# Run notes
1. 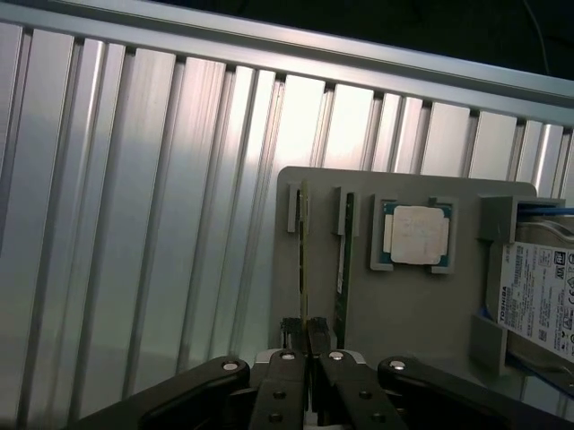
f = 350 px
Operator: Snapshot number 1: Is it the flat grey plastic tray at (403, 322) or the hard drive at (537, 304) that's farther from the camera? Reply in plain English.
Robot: The flat grey plastic tray is further away.
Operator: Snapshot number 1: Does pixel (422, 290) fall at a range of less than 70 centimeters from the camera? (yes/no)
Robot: Yes.
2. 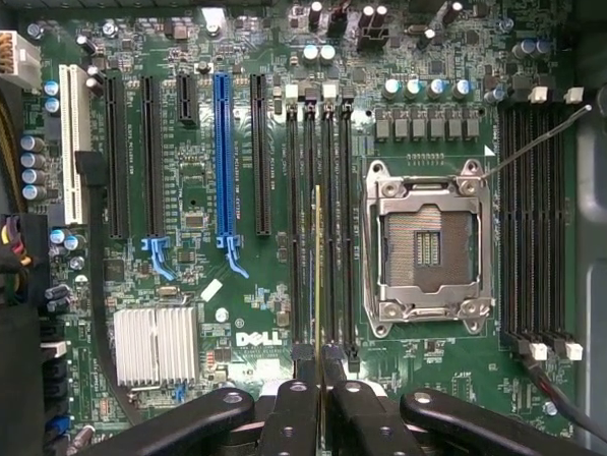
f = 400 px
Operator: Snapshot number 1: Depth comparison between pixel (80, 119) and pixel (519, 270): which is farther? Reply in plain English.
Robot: Pixel (80, 119) is further away.
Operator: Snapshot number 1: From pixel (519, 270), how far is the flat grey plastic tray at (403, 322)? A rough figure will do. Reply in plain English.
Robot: It's about 9 centimeters.
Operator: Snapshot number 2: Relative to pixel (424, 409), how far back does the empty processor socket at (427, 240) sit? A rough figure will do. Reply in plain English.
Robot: I'd say 14 centimeters.
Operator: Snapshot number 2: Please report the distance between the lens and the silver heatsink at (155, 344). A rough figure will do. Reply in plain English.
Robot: Estimated at 22 centimeters.
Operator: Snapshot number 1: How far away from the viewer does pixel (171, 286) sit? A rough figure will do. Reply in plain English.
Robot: It's about 28 centimeters away.
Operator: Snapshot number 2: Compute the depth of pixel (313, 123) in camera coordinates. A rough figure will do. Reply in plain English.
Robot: Roughly 23 centimeters from the viewpoint.
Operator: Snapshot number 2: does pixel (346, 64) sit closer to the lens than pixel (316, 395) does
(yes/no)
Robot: No.
